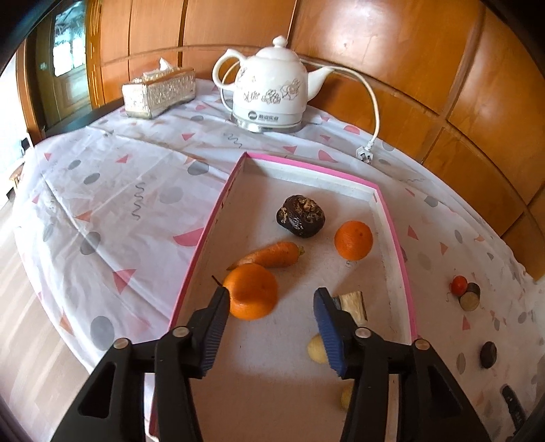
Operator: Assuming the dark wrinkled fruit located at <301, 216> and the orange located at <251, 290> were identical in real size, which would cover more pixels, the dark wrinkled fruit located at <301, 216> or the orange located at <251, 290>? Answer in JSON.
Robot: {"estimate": "the orange"}
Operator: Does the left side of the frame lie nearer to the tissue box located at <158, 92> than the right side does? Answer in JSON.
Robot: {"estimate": "yes"}
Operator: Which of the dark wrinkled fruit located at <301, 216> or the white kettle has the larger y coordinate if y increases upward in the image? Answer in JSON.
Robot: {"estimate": "the white kettle"}
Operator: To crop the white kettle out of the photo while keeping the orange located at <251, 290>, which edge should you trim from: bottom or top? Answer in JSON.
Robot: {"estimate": "top"}
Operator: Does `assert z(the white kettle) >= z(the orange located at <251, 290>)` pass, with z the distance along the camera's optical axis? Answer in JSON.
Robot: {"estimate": "yes"}
